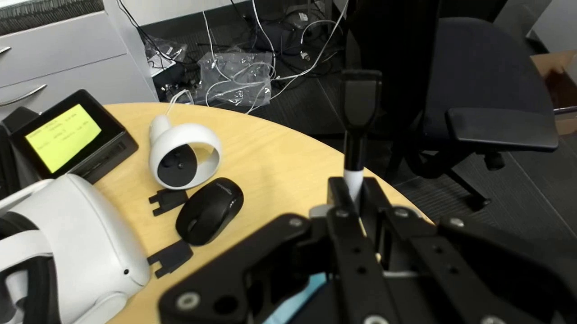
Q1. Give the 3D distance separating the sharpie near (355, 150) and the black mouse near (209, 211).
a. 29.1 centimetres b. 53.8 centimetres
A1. a

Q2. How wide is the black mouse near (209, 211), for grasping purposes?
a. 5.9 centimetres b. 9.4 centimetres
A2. a

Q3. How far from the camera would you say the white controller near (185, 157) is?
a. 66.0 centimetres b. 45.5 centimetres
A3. b

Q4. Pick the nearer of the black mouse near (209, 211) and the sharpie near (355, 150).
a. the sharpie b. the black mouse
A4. a

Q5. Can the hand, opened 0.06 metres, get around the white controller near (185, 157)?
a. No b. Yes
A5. a

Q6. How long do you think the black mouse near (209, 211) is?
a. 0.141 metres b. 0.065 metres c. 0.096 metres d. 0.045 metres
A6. c

